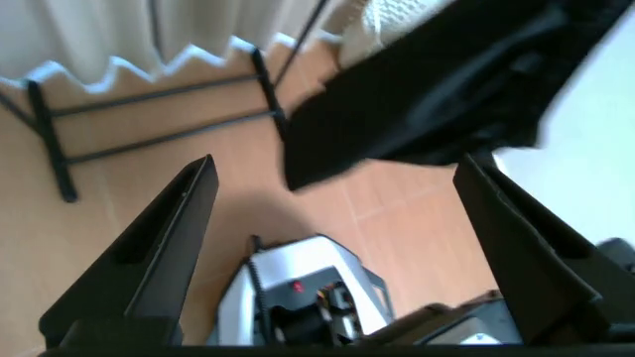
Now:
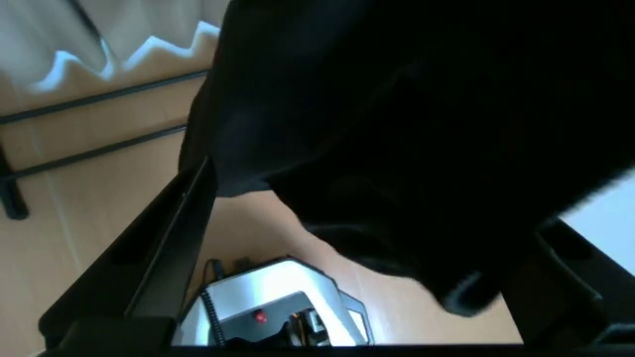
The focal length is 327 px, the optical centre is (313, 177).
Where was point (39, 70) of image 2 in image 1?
[95, 72]
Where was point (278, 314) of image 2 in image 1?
[312, 286]
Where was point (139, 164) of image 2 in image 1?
[178, 156]
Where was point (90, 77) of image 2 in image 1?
[138, 80]
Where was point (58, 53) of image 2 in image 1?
[111, 57]
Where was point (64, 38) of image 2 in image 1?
[128, 42]
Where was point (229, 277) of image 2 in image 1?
[270, 249]
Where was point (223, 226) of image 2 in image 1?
[252, 215]
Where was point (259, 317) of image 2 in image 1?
[297, 286]
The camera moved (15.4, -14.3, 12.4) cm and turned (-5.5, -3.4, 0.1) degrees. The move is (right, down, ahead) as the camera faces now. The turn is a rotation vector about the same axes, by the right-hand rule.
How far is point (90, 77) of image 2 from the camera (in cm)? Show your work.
Match in image 1: (138, 80)
Lens distortion: small
Corrected for the turn = (138, 80) rotated by (5.5, 3.4, -0.1) degrees = (157, 49)
Disparity in x = 157 − 90 = 67 px
Pixels from centre = 157 − 313 = -156 px
Depth = (focal length × move right − pixels from centre × move ahead) ÷ disparity = (327 × 15.4 − (-156) × 12.4) ÷ 67 = (5035.8 − (-1934.4)) ÷ 67 = 6970.2 ÷ 67 = 104.0 cm
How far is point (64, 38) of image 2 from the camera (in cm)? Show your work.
Match in image 1: (128, 42)
Lens distortion: small
Corrected for the turn = (128, 42) rotated by (5.5, 3.4, -0.1) degrees = (145, 9)
Disparity in x = 145 − 64 = 81 px
Pixels from centre = 145 − 313 = -168 px
Depth = (focal length × move right − pixels from centre × move ahead) ÷ disparity = (327 × 15.4 − (-168) × 12.4) ÷ 81 = (5035.8 − (-2083.2)) ÷ 81 = 7119 ÷ 81 = 87.9 cm
